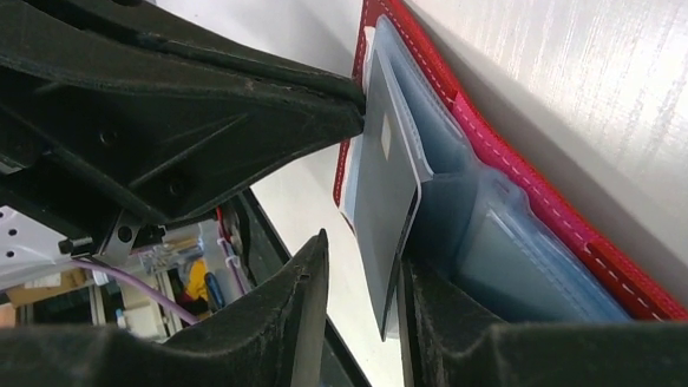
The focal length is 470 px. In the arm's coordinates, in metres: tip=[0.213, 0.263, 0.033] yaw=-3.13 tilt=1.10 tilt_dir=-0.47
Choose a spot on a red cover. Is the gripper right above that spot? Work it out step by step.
Red cover: at (641, 296)
Going straight down, the gripper lands at: (373, 241)
Error right in the picture ≈ 0.080 m
Error up in the picture ≈ 0.029 m (measured parallel to the ground, though from here the point appears below the landing spot)
Picture right, in the arm's axes = (cos(yaw), sin(yaw)) = (cos(-3.13), sin(-3.13)) = (-1.000, -0.012)
Picture up, in the arm's axes = (-sin(yaw), cos(yaw)) = (0.012, -1.000)
Move = error right * picture right + error up * picture up = 0.080 * (-1.000, -0.012) + 0.029 * (0.012, -1.000) = (-0.080, -0.030) m
Target = tip + move = (0.213, 0.263) + (-0.080, -0.030) = (0.133, 0.233) m
Distance to move = sqrt((-0.080)^2 + (-0.030)^2) = 0.085 m
Lined up (within 0.02 m)? 0.085 >= 0.02, so no
